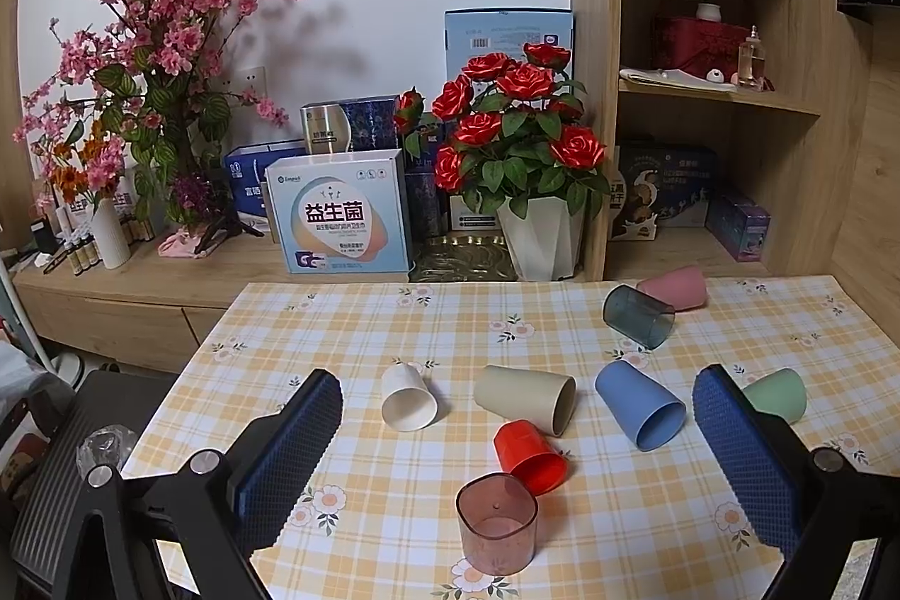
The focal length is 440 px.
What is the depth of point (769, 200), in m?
0.850
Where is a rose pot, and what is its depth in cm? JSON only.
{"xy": [543, 242], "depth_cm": 76.3}
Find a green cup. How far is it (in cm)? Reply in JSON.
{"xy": [779, 392], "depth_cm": 43.0}
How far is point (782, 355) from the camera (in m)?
0.576
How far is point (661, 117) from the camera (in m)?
0.997
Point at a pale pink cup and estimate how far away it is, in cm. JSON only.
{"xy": [680, 287], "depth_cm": 66.7}
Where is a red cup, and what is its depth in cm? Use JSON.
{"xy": [523, 450], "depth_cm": 39.2}
